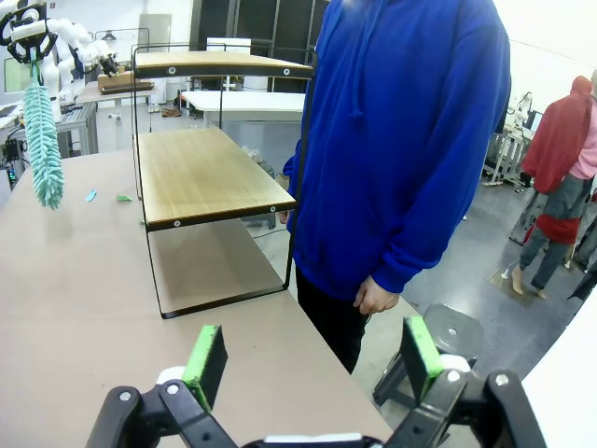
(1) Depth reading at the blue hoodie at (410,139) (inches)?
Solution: 18.0
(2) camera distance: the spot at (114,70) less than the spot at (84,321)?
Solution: nope
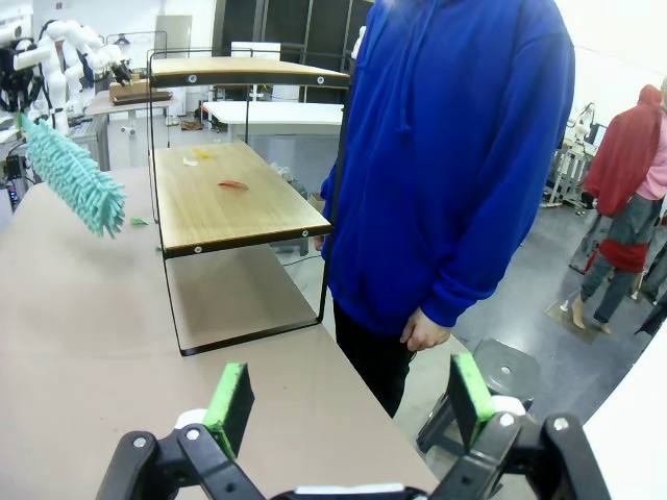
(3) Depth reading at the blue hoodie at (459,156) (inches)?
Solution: 17.4
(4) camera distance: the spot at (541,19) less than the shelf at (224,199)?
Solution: yep
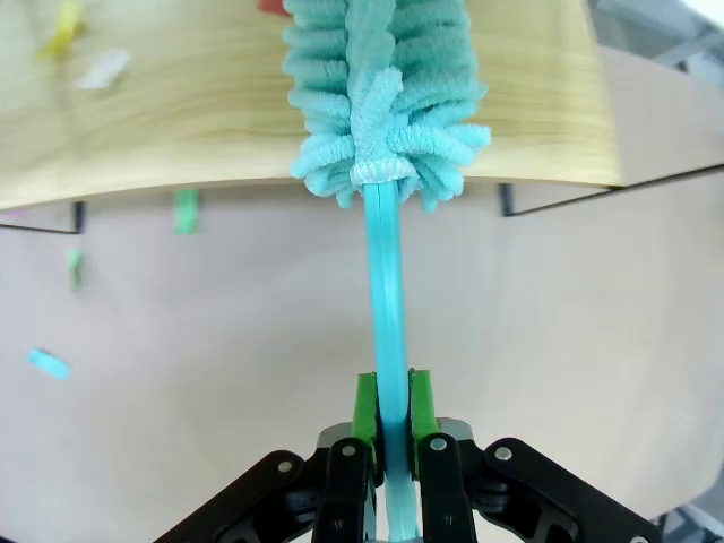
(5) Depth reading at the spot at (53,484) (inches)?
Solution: 12.7
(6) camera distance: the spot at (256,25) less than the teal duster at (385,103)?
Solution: nope
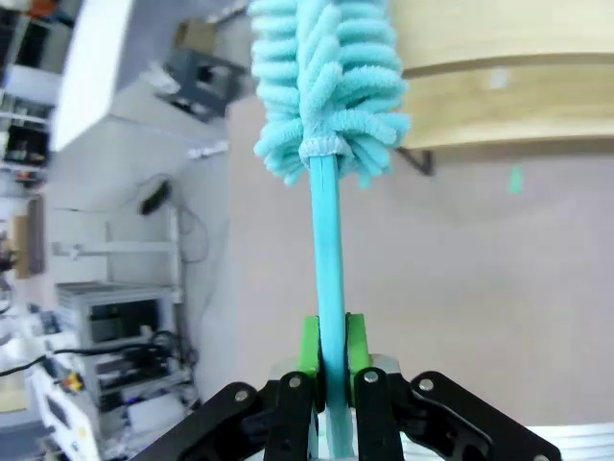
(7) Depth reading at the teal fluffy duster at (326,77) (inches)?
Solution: 4.5
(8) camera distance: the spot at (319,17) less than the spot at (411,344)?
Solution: yep
